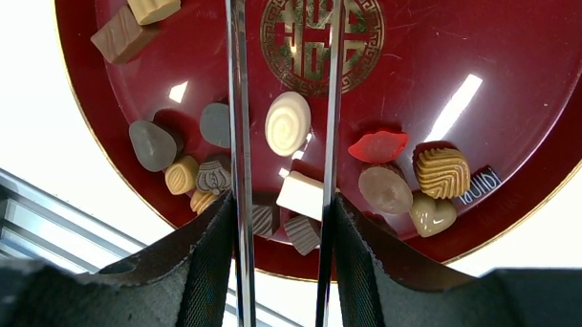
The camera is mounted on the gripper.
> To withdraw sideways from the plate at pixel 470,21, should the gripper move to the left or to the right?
left
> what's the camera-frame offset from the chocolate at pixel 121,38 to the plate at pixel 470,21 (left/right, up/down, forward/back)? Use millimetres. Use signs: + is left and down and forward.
(-193, -3, -19)
